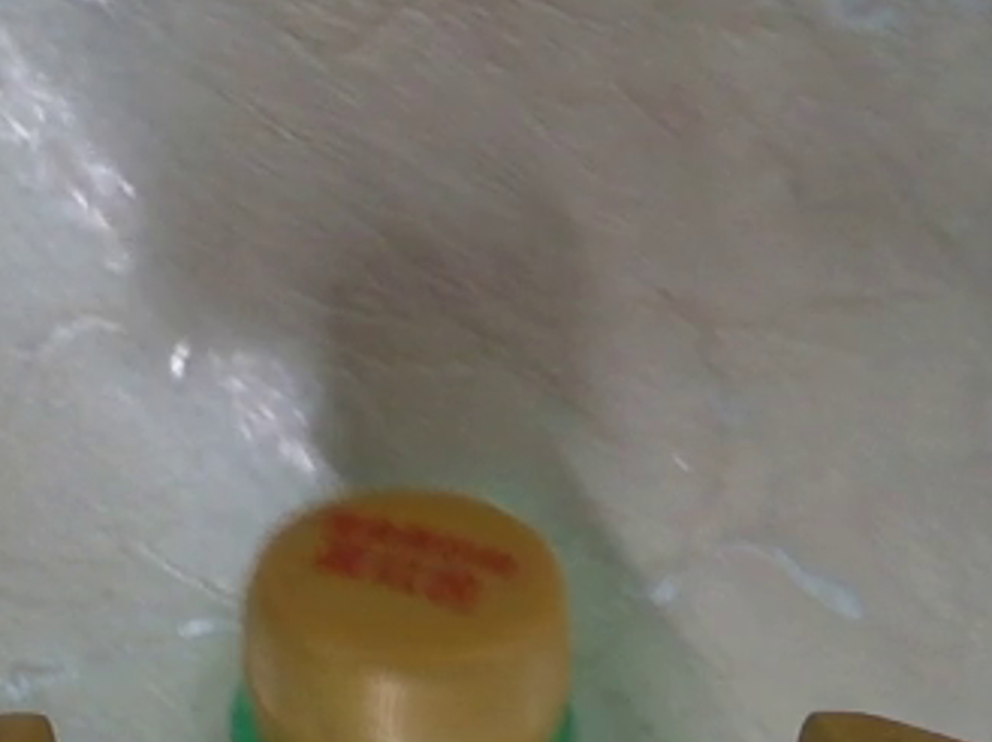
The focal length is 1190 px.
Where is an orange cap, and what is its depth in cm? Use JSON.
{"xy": [405, 650], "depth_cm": 9.9}
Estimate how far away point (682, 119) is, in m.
0.121
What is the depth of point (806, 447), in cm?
13.6
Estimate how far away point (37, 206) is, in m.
0.127
